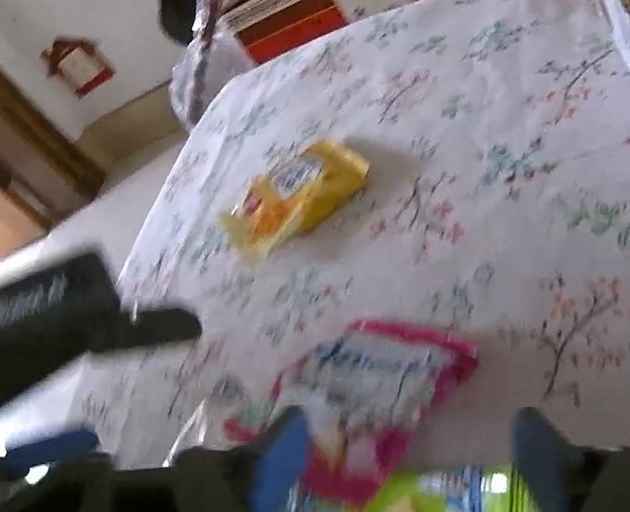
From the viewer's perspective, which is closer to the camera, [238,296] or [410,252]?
[410,252]

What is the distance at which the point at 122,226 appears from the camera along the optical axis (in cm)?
116.8

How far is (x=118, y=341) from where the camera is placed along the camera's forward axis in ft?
0.614

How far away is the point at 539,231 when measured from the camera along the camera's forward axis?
23.8 centimetres

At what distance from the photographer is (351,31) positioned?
45.2 centimetres

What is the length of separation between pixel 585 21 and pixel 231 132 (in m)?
0.285

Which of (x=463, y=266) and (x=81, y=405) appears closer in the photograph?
(x=463, y=266)

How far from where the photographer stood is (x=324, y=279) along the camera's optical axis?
29.5cm

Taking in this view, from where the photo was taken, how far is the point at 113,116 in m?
1.309

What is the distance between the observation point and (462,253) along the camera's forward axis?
0.255m

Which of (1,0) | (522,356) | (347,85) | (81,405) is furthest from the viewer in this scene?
(1,0)

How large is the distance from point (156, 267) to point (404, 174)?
194 millimetres

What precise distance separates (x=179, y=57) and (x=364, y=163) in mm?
963

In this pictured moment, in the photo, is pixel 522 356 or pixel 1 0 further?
pixel 1 0

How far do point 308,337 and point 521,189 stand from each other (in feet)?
0.406

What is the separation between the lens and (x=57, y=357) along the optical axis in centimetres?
16.8

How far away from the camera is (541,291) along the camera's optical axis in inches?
8.65

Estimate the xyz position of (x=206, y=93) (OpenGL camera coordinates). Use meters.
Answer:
(-0.194, 0.281, -0.965)

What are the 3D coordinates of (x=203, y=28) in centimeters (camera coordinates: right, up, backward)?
(-19.4, 37.3, -89.3)

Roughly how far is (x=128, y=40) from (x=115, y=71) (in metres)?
0.097

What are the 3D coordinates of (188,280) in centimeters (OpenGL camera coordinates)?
(-8.2, -1.5, -36.7)

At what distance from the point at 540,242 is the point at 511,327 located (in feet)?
0.139

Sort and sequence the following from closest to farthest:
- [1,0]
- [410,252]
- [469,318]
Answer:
[469,318] → [410,252] → [1,0]
